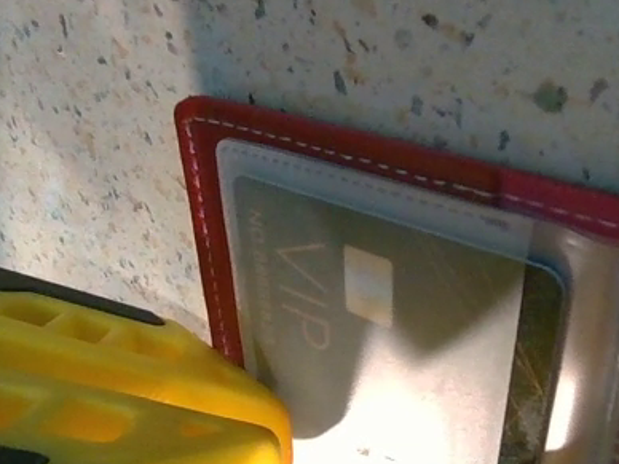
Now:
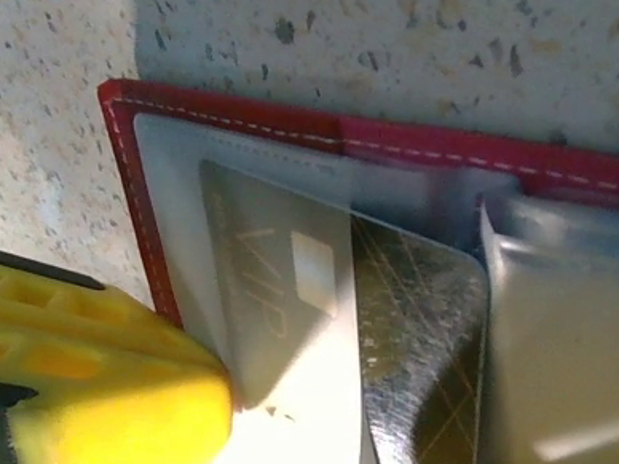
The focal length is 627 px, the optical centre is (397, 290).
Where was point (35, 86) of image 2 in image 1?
[135, 110]
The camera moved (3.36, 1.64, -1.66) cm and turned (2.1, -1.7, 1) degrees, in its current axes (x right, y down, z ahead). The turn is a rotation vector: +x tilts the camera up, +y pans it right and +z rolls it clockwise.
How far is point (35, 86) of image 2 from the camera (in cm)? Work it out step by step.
In image 1: (135, 110)
Lens distortion: small
Corrected for the turn = (135, 110) rotated by (-2.1, 1.7, -1) degrees = (156, 141)
Disparity in x = 156 - 35 = 121 px
Pixels from centre = 156 - 397 = -241 px
Depth = (focal length × move right - pixels from centre × move ahead) / disparity = (627 × 3.36 - (-241) × (-1.66)) / 121 = (2106.72 - 400.06) / 121 = 1706.66 / 121 = 14.1 cm
